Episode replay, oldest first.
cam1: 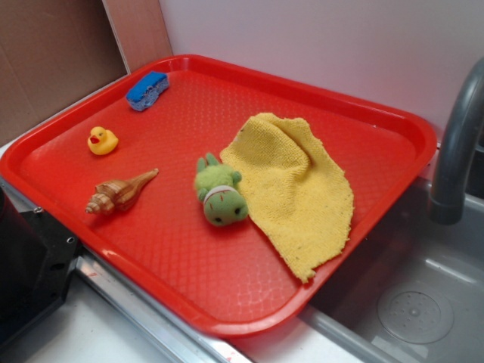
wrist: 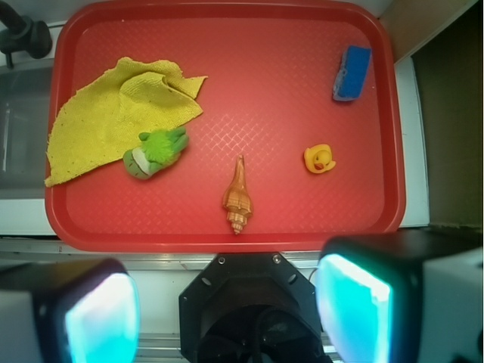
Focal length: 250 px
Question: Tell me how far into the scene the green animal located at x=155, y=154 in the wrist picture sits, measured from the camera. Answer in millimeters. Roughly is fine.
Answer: Approx. 256 mm

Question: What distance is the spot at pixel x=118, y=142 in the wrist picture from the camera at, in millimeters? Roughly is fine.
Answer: Approx. 279 mm

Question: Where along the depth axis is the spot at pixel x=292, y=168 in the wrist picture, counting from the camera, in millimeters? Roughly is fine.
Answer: Approx. 287 mm

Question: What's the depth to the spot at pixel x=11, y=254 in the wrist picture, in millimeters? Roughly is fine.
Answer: Approx. 274 mm

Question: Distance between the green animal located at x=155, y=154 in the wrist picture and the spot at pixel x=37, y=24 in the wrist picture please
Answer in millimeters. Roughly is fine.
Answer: Approx. 232 mm

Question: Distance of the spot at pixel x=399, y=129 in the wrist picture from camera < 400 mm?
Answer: Yep

